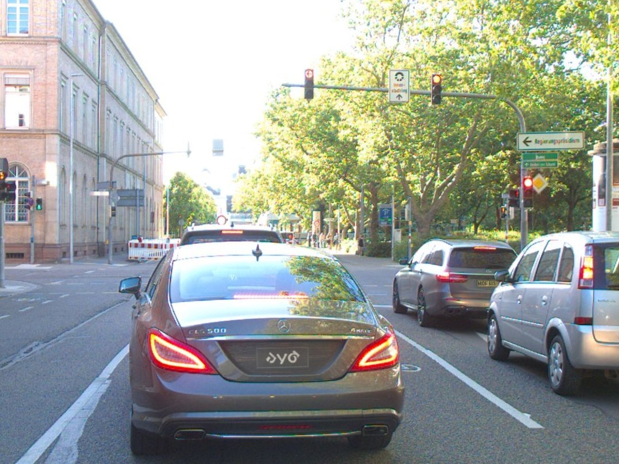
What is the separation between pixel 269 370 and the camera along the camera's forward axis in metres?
5.67

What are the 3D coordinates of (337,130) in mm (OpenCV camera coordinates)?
(1956, -6778, 65694)

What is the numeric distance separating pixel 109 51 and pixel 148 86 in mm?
20094

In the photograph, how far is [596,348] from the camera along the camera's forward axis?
910cm

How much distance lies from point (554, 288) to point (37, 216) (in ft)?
122

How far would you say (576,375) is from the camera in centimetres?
933

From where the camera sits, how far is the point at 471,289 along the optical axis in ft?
51.1

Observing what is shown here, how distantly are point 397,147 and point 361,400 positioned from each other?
50.0m

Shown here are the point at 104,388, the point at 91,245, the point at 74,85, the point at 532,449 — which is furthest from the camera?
the point at 91,245

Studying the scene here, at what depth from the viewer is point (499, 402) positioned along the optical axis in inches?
346

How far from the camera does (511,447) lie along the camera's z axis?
707 cm

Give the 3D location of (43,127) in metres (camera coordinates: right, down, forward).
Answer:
(-12.58, -4.68, 43.62)

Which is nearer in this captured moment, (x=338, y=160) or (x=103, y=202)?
(x=103, y=202)

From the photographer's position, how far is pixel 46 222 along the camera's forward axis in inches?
1716

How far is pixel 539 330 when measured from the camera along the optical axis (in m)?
10.3

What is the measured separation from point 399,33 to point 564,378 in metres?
42.1

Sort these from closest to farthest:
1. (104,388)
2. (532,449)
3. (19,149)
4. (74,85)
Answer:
(532,449), (104,388), (19,149), (74,85)

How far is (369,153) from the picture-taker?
53.2 meters

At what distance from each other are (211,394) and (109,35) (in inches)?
2138

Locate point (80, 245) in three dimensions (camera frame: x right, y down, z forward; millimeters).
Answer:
(-12193, 672, 49065)

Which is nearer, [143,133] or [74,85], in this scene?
[74,85]

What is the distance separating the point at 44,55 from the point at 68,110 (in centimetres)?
345

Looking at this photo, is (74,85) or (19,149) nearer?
(19,149)
